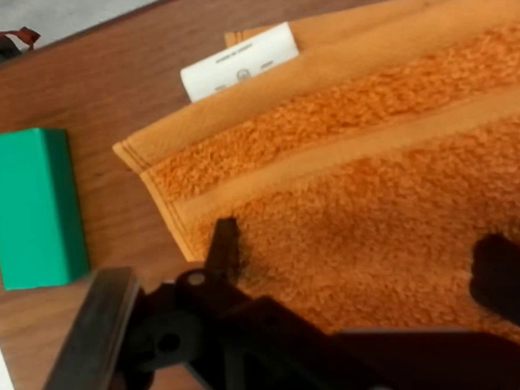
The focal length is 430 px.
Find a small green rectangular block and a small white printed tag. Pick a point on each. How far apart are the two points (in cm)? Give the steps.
Small green rectangular block: at (30, 207), depth ≈ 16.8 cm
Small white printed tag: at (239, 62), depth ≈ 15.5 cm
Gap in the image plane ≈ 9.8 cm
Depth gap = 16.8 - 15.5 = 1.3 cm
Straight-line distance = √(gap in the image plane² + depth gap²) = √(9.8² + 1.3²) = 9.9 cm
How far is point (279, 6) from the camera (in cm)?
15.8
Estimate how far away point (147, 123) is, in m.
0.17
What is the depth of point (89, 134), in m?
0.18
